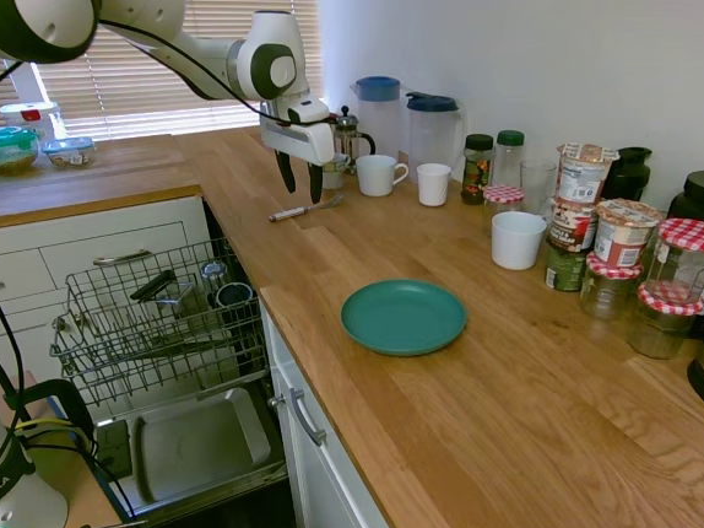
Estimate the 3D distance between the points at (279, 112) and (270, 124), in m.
0.096
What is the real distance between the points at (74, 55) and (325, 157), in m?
0.487
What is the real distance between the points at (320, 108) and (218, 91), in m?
0.177
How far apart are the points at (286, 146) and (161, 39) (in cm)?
36.5
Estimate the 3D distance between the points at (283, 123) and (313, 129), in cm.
7.7
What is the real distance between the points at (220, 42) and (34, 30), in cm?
41.5
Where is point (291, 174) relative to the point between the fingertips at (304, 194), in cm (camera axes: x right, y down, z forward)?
-3.0, -4.3, 0.2
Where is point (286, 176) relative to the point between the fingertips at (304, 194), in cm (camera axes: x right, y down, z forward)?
-4.0, -3.9, -0.2
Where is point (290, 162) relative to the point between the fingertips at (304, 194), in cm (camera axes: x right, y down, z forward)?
-2.9, -6.6, -1.3
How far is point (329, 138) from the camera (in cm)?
88.9
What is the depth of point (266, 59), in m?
0.753
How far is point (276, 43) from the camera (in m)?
0.780
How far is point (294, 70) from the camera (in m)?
0.818
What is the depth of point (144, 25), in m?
0.562
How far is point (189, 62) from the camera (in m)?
0.765
